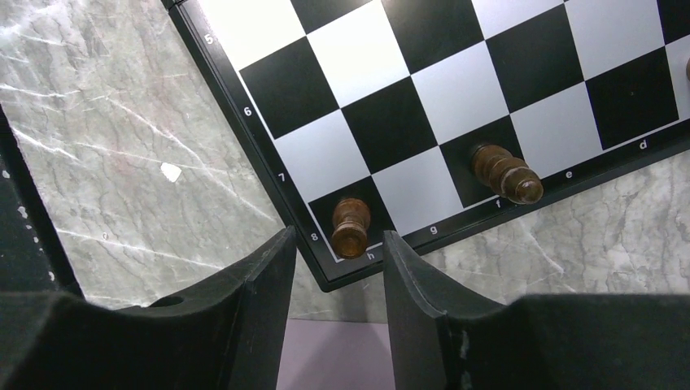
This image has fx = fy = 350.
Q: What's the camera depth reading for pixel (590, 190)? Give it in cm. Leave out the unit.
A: 17.2
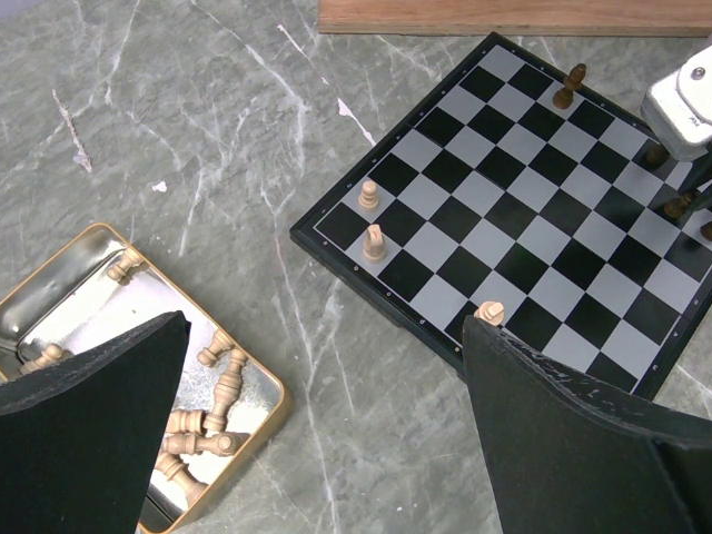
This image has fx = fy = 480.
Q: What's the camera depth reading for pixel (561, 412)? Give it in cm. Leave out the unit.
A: 8.3
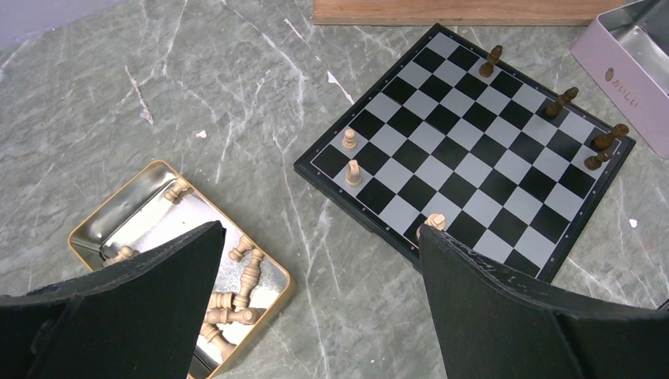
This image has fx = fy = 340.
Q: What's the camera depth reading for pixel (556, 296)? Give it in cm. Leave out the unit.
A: 7.4
